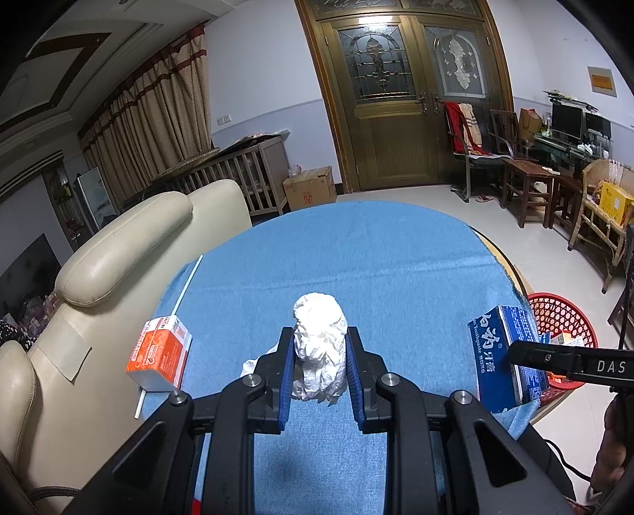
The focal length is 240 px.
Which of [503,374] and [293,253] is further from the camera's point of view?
[293,253]

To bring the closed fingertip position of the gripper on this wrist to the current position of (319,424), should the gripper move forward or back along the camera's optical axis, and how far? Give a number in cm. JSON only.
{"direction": "forward", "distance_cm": 12.9}

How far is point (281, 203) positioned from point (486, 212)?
1895mm

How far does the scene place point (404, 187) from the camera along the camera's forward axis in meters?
2.506

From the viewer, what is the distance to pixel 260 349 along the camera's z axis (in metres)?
0.383

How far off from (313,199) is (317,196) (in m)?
0.052

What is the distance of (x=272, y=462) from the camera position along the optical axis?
0.733ft

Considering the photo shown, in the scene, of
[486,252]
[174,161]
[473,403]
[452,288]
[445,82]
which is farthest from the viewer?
[174,161]

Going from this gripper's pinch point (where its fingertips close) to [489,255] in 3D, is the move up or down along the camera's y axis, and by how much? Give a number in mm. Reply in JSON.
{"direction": "up", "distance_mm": 70}

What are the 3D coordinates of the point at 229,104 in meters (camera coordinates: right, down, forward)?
(-0.997, -1.926, 2.185)

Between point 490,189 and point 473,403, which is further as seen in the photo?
point 490,189

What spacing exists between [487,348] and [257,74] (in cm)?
296.0

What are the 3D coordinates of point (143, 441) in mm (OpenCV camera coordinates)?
(-50, 49, 43)

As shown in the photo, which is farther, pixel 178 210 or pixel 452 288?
pixel 178 210

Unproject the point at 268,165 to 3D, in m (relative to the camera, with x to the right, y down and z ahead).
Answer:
(-0.427, -0.954, 2.018)

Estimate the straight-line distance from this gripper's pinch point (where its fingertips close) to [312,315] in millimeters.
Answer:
28

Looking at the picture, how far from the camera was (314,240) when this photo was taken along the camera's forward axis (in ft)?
2.111

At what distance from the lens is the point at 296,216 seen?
817mm

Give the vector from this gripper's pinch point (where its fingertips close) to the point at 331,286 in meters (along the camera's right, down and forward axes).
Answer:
(0.030, -0.006, 0.341)

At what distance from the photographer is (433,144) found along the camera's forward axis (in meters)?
2.180

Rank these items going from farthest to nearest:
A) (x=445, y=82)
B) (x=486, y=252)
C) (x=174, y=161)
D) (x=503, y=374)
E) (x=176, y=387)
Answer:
(x=174, y=161), (x=445, y=82), (x=486, y=252), (x=176, y=387), (x=503, y=374)

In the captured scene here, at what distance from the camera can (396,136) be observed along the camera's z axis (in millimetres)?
2222

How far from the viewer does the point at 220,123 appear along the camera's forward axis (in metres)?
2.329

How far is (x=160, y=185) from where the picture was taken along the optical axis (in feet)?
7.109

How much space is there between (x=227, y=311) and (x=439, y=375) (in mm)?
410

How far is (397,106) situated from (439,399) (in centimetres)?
275.0

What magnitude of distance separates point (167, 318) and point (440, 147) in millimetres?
2824
